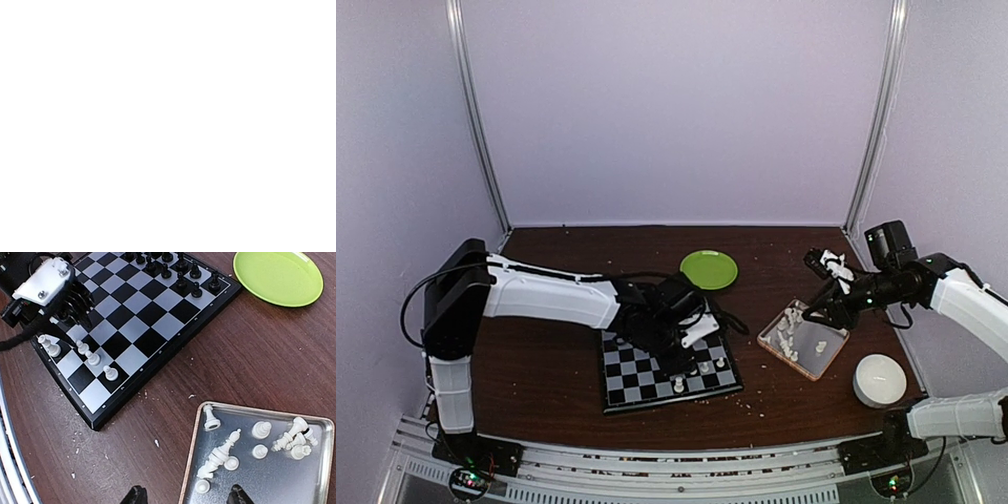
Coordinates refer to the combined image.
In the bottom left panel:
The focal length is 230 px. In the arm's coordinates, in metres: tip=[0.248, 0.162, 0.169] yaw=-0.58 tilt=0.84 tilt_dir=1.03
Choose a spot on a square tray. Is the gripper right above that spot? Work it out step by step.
Square tray: at (329, 483)
Spot straight below the gripper: (193, 480)
Gap right in the picture ~ 0.165 m
Gap up in the picture ~ -0.024 m
Picture right, in the arm's axes = (cos(yaw), sin(yaw)) = (cos(-0.58), sin(-0.58)) = (0.836, -0.548)
Picture up, in the arm's axes = (-sin(yaw), cos(yaw)) = (0.548, 0.836)
Move = gap right * picture right + gap up * picture up = 0.165 * (0.836, -0.548) + (-0.024) * (0.548, 0.836) = (0.125, -0.110) m
Goal = tip + move = (0.248, 0.162) + (0.125, -0.110) = (0.373, 0.052) m
Length of the move = sqrt(0.125**2 + (-0.110)**2) = 0.167 m
Lined up (within 0.02 m)? 0.167 >= 0.02, so no
